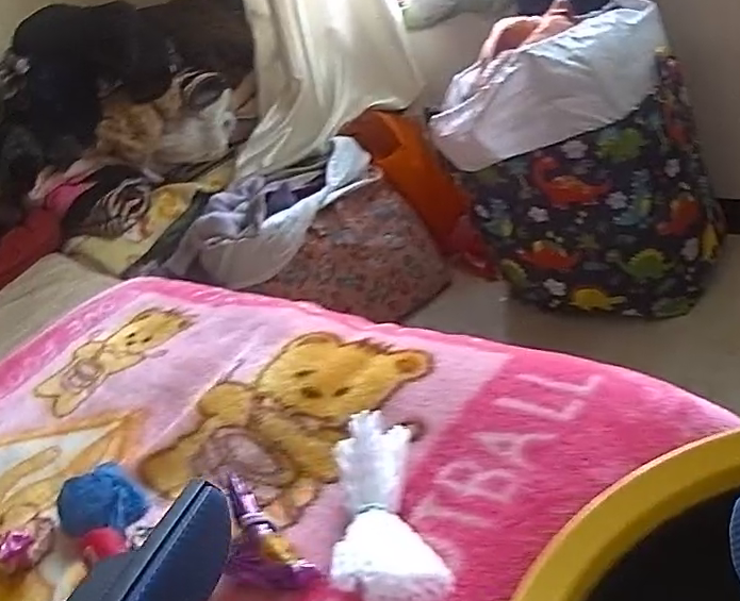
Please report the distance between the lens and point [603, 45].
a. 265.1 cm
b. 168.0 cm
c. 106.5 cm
c
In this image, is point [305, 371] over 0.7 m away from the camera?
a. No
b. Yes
a
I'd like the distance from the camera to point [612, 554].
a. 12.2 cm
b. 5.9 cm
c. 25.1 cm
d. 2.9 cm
c
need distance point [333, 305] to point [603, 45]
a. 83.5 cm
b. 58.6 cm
a
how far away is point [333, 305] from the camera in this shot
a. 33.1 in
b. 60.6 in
b
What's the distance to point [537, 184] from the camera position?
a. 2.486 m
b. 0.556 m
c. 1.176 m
c
